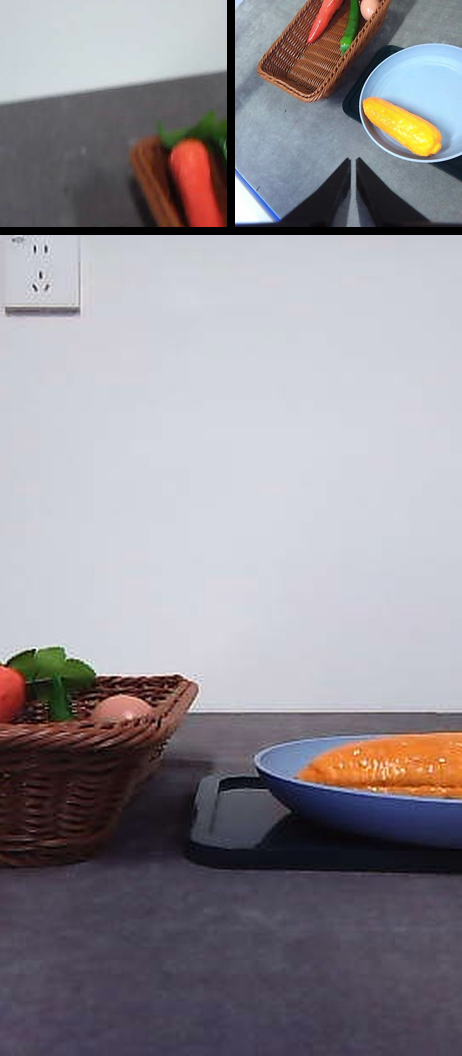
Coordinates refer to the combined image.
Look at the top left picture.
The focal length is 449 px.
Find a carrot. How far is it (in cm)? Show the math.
Pixel: (199, 206)
Opposite edges: (187, 218), (219, 209)
Apparent size = sqrt((219 - 187)**2 + (218 - 209)**2) = 33 px
Actual size ~ 2.8 cm
Depth = focal length * actual size / apparent size = 449 * 2.8 / 33 = 38.1 cm
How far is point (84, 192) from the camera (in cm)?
50.1
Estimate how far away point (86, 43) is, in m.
0.72
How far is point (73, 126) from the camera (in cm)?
65.3
